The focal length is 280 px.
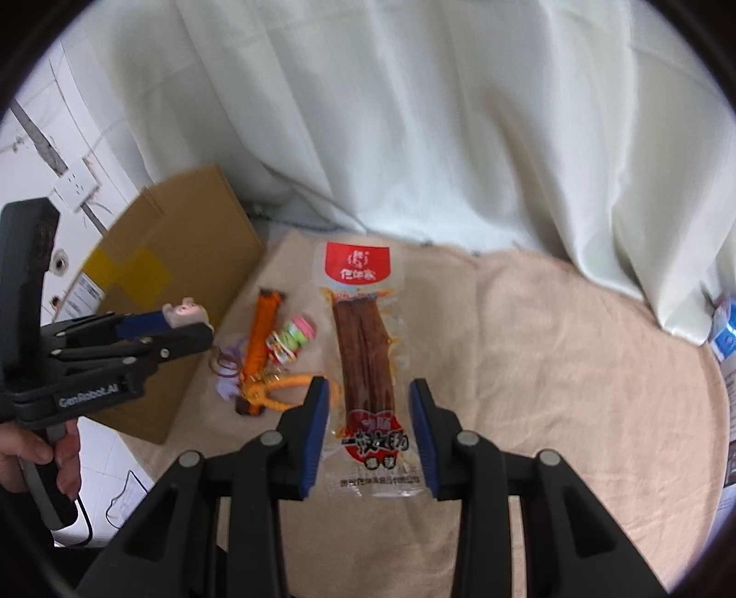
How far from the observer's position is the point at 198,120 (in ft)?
0.82

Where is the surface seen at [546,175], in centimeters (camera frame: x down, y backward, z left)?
(-12.1, -19.0, -15.6)

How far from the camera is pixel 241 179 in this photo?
0.36 metres

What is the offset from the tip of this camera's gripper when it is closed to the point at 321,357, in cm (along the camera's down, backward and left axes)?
(0.8, -16.3, 5.0)

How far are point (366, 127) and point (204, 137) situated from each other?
8.64 inches

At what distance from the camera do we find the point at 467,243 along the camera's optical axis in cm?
34.2

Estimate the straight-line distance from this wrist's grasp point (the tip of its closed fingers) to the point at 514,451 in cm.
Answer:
16.4

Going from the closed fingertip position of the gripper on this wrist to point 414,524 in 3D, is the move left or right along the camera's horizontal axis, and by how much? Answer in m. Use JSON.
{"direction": "right", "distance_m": 0.037}

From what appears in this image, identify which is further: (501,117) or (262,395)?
(262,395)

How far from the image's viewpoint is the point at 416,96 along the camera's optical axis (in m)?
0.23

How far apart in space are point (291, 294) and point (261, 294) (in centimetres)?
3.8

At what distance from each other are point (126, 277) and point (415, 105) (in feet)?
1.13

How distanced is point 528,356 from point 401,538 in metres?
0.20

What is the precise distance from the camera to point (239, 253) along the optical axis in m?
0.35

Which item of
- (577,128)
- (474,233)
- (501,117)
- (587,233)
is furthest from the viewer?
(474,233)

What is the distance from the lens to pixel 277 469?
67 mm

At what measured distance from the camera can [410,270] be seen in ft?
1.08

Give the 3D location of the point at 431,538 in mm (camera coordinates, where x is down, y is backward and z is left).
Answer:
(183, -175, -52)

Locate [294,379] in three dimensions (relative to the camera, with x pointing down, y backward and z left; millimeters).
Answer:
(65, -274, 74)

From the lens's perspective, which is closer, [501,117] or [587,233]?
[501,117]

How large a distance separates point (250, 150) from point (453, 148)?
0.25 meters

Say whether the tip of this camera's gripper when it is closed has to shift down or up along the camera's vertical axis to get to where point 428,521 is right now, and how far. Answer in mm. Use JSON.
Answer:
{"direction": "down", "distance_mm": 133}

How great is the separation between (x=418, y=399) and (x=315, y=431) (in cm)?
3.7

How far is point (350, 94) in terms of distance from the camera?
229 millimetres

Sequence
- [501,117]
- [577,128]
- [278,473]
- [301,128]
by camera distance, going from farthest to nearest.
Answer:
[301,128], [501,117], [577,128], [278,473]

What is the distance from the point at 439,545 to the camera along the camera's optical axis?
170 millimetres

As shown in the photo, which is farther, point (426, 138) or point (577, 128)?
point (426, 138)
